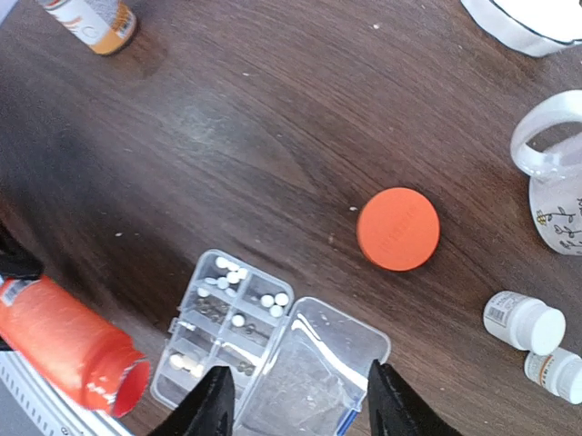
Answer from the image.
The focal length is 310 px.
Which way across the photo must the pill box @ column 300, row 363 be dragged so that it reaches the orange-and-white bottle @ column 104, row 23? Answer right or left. left
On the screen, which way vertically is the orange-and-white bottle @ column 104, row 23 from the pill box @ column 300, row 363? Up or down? up
